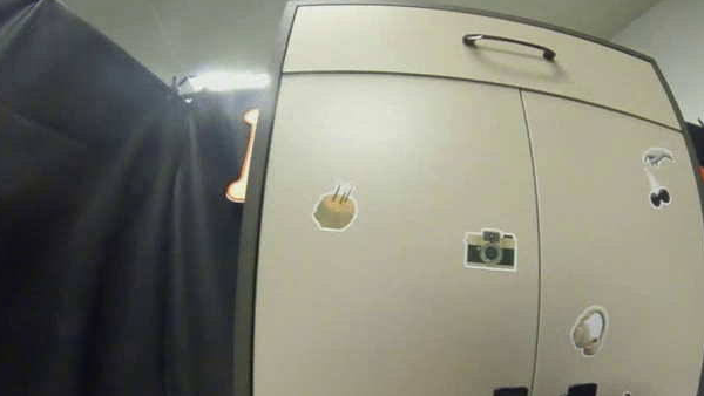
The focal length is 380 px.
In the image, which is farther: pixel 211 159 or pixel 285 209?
pixel 211 159

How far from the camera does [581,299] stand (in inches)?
11.29

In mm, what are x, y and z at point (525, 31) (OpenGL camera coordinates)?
(212, 257, -402)

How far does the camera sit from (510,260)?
0.998 feet

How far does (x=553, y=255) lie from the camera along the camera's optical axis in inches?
11.92

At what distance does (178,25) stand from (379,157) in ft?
4.816

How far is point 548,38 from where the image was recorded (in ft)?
1.303

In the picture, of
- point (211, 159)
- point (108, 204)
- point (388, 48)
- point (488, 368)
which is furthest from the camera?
point (211, 159)

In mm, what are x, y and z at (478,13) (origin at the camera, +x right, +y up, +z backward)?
(157, 284, -416)

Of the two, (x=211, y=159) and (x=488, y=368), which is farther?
(x=211, y=159)

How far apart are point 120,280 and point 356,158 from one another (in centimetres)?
78.3

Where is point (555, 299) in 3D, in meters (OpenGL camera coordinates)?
(0.183, -0.093, -0.289)

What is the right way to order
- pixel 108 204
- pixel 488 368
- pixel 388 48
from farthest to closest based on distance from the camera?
1. pixel 108 204
2. pixel 388 48
3. pixel 488 368

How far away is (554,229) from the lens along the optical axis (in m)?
0.312

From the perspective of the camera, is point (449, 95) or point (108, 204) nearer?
point (449, 95)

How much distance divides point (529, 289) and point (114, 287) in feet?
2.970

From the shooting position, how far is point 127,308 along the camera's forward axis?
2.579ft

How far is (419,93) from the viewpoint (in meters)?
0.369

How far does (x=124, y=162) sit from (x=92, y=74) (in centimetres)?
29.7

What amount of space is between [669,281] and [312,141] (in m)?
0.403

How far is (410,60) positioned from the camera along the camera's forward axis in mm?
385

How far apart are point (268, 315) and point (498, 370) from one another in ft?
0.684

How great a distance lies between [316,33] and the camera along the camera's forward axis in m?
0.408
